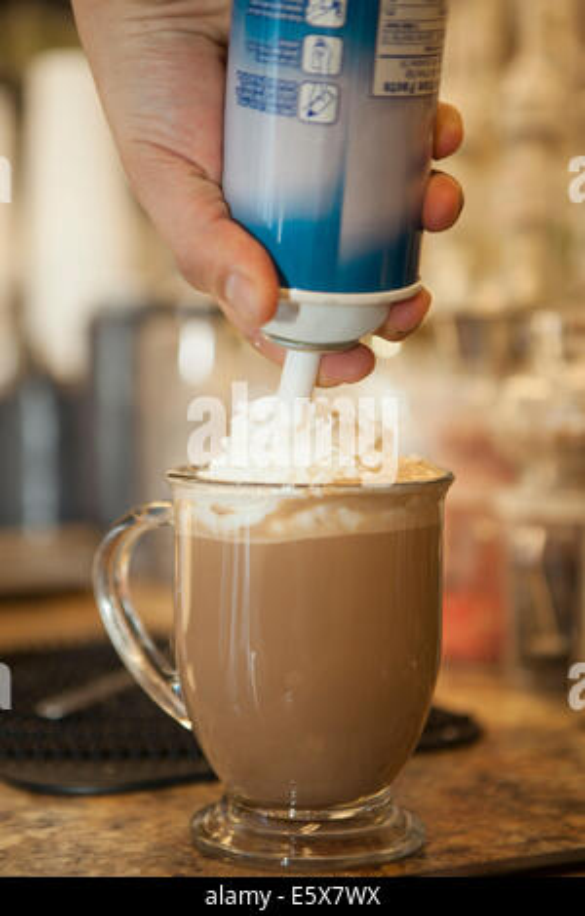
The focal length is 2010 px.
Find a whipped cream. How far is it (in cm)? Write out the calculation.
Position in the image: (309, 443)
Edges: (199, 472), (396, 437)
Size in the image = √((396 - 199)² + (472 - 437)²) = 200 px
Real size ≈ 6.3 cm
Distance = focal length × real size / size in the image = 2010 × 6.3 / 200 = 63.3 cm
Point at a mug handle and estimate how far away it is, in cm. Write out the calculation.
Position in the image: (127, 614)
Edges: (119, 519), (186, 727)
Size in the image = √((186 - 119)² + (727 - 519)²) = 219 px
Real size ≈ 7.5 cm
Distance = focal length × real size / size in the image = 2010 × 7.5 / 219 = 68.8 cm
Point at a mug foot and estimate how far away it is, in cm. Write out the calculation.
Position in the image: (309, 835)
Edges: (192, 833), (424, 835)
Size in the image = √((424 - 192)² + (835 - 833)²) = 232 px
Real size ≈ 7.4 cm
Distance = focal length × real size / size in the image = 2010 × 7.4 / 232 = 64.1 cm
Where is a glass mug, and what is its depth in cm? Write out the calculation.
Position in the image: (293, 655)
Edges: (266, 484), (332, 866)
Size in the image = √((332 - 266)² + (866 - 484)²) = 388 px
Real size ≈ 12.2 cm
Distance = focal length × real size / size in the image = 2010 × 12.2 / 388 = 63.2 cm
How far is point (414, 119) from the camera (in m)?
0.608
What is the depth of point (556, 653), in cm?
87.8
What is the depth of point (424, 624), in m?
0.649
